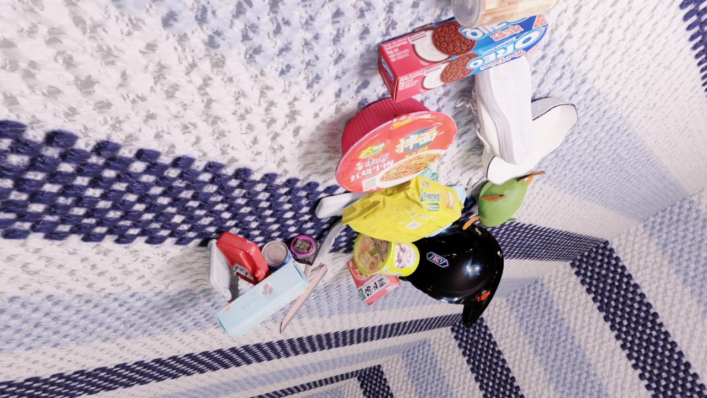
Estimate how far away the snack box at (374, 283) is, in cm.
124.7
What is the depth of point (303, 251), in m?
0.985
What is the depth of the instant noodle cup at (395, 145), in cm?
76.0
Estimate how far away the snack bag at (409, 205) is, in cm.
97.0
